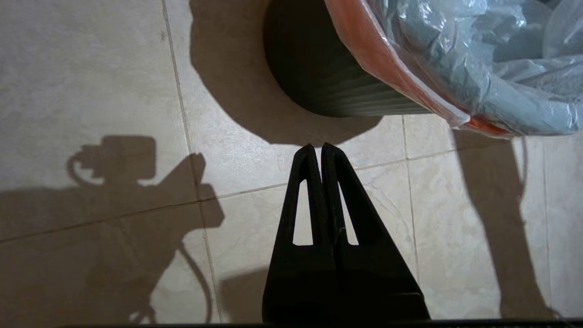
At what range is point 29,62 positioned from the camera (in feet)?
0.989

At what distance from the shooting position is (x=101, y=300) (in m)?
0.336

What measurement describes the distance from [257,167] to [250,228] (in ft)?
0.258

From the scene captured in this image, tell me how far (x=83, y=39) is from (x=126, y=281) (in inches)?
10.63

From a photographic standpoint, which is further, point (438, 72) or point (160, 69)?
point (160, 69)

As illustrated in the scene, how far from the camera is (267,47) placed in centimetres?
37.3

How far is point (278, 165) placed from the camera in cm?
39.1

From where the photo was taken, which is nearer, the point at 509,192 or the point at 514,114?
the point at 514,114

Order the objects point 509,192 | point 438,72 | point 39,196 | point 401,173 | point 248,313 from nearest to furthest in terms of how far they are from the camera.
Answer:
1. point 438,72
2. point 39,196
3. point 248,313
4. point 401,173
5. point 509,192

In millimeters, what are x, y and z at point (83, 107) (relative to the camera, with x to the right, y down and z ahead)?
(-222, -60, 319)

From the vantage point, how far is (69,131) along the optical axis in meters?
0.316

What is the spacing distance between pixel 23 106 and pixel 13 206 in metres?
0.104

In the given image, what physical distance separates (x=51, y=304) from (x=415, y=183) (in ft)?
1.596

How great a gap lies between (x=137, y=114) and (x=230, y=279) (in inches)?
8.99

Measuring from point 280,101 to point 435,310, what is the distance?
0.423 metres

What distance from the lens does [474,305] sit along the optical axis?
0.519m

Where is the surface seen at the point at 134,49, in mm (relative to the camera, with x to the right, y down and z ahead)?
(-174, -126, 331)

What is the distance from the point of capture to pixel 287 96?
1.277 ft

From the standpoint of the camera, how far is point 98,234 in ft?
1.085

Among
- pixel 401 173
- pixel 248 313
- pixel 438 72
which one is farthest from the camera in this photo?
pixel 401 173

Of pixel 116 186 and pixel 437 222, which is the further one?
pixel 437 222

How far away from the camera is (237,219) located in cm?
37.9

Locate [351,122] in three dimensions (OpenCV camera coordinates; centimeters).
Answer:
(8.2, -5.7, 42.1)
